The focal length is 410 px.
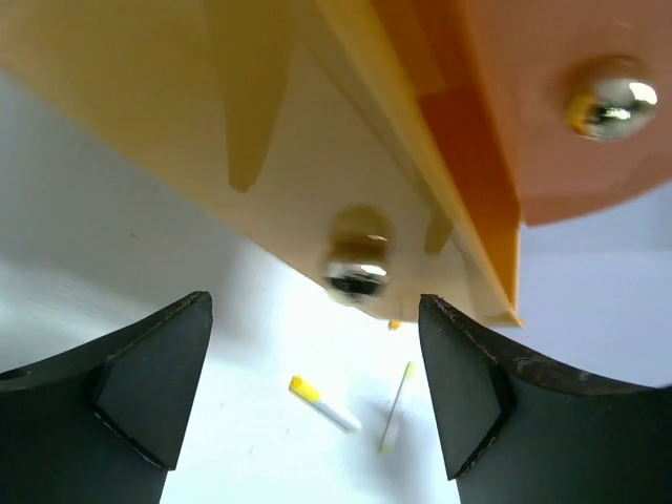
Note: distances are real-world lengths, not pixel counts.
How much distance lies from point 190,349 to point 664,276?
3.261 ft

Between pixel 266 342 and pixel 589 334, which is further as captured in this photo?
pixel 589 334

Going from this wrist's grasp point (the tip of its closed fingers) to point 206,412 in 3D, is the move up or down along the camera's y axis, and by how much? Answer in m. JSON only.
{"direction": "down", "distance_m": 0.081}

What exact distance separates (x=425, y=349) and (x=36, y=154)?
182mm

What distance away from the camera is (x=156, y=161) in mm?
111

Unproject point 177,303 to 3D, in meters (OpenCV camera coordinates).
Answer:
(-0.047, 0.015, 0.129)

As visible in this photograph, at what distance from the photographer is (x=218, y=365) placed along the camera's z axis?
10.48 inches

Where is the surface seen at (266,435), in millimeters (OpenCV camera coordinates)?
(-46, 133, 304)

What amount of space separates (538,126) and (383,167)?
0.268 feet

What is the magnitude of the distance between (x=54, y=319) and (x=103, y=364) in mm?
130

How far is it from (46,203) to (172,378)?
12.2cm

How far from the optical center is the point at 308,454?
1.140 feet

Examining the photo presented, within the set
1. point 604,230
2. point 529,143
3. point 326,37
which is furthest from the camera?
point 604,230

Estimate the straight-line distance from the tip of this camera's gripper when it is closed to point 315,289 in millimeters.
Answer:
211

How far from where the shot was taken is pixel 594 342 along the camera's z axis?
32.35 inches

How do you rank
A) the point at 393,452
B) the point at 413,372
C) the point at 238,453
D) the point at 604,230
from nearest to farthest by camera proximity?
the point at 238,453
the point at 393,452
the point at 413,372
the point at 604,230

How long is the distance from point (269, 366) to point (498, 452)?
0.245 metres

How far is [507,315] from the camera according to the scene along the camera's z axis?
0.606ft

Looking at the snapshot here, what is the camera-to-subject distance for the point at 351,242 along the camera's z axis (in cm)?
13.5

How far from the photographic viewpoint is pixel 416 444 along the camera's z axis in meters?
0.559

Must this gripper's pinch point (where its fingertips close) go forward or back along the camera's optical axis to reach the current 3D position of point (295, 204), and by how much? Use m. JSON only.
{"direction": "back", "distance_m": 0.031}

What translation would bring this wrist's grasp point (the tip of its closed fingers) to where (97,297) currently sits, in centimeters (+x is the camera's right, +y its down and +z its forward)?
(-10.8, 0.4, 5.1)

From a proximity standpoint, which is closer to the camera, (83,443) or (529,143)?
(83,443)

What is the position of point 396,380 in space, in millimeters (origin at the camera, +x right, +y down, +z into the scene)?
(84, 153, 506)

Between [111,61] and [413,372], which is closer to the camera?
[111,61]

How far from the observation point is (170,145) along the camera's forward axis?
0.103 metres

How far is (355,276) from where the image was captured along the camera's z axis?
131 mm
